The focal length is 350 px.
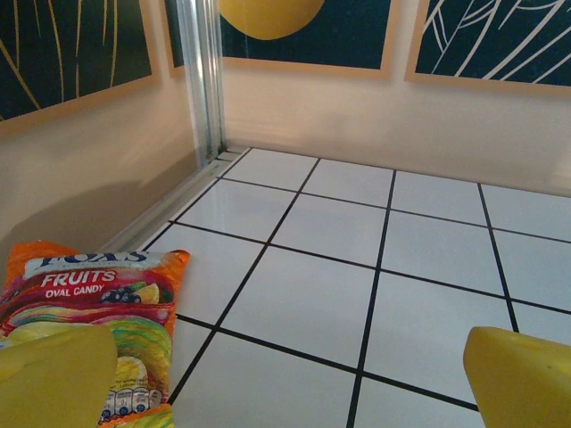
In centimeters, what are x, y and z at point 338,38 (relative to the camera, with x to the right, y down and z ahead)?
(6.7, -21.8, 43.2)

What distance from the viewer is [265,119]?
0.515 metres

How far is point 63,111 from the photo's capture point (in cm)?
31.6

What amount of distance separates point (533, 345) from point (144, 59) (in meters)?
0.437

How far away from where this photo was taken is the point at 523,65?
384 mm

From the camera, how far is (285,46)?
1.501ft

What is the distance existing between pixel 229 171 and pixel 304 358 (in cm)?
27.3

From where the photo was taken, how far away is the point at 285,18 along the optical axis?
44.1cm

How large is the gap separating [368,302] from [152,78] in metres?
0.352

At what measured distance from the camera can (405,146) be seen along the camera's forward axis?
0.466 metres

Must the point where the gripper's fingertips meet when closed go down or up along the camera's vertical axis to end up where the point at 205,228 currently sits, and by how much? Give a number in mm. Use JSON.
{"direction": "up", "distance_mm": 22}

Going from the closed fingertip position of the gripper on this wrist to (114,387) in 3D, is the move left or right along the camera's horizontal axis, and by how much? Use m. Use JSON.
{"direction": "left", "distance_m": 0.087}

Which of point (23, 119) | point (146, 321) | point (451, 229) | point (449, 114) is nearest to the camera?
point (146, 321)

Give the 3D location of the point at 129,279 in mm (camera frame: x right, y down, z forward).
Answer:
(-102, 42, 233)

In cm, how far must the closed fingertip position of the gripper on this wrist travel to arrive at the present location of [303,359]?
14.2

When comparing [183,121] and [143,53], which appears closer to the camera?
[143,53]

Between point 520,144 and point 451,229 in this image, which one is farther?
point 520,144

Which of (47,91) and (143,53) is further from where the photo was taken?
(143,53)

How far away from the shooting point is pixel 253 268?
297mm

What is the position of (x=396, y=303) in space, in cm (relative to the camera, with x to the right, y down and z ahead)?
(8.5, 6.6, 26.5)

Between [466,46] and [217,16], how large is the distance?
1.017ft

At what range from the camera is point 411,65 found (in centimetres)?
42.0

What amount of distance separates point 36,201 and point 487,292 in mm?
383

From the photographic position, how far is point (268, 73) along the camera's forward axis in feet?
1.579

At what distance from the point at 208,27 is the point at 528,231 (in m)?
0.446

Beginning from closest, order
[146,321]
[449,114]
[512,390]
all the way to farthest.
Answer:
[512,390]
[146,321]
[449,114]

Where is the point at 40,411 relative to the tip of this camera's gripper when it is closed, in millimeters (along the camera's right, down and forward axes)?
(-48, 3, -27)
